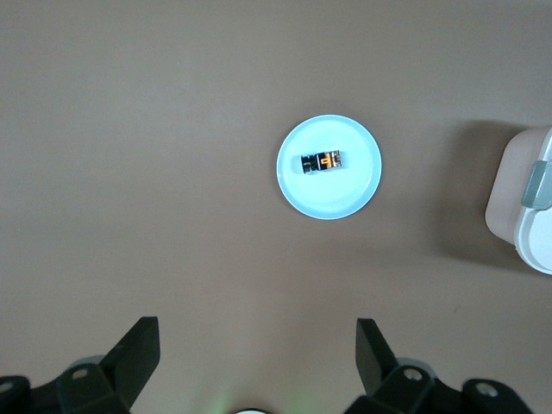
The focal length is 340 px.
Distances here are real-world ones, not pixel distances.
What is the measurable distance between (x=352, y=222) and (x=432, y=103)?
253mm

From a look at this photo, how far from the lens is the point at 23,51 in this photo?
60.8 centimetres

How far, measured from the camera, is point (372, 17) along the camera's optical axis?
56.6cm

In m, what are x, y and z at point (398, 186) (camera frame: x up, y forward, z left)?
(0.044, 0.613, -0.221)

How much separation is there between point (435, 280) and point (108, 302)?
65.7 centimetres

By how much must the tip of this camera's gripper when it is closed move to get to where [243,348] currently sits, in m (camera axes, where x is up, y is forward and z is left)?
(-0.223, 0.523, 0.062)

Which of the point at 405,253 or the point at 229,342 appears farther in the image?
the point at 229,342

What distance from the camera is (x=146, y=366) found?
13.7 centimetres

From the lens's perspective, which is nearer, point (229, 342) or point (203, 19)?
point (203, 19)

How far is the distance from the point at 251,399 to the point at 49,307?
0.467 meters

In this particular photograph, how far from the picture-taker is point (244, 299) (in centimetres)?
66.8

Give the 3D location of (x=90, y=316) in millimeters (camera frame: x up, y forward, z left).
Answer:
(-220, 694, 395)

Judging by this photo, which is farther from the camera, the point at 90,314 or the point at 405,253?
the point at 90,314

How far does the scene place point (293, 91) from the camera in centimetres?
59.5

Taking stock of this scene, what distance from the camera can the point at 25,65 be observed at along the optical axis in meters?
0.613

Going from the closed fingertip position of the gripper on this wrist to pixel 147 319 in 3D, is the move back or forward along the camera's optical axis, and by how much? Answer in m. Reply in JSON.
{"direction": "back", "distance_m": 0.019}

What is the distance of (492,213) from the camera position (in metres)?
0.577

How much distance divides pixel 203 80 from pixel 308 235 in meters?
0.343

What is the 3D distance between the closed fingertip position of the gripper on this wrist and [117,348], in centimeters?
6.6

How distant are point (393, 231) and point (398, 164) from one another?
12.5 centimetres

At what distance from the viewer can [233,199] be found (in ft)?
2.082

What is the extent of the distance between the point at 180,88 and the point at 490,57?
542 mm

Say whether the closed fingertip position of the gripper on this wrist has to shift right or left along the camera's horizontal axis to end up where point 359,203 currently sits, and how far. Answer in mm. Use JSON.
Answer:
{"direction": "right", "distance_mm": 157}

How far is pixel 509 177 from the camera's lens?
539mm

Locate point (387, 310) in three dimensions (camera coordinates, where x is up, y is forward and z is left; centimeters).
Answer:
(-19.5, 65.5, -21.4)
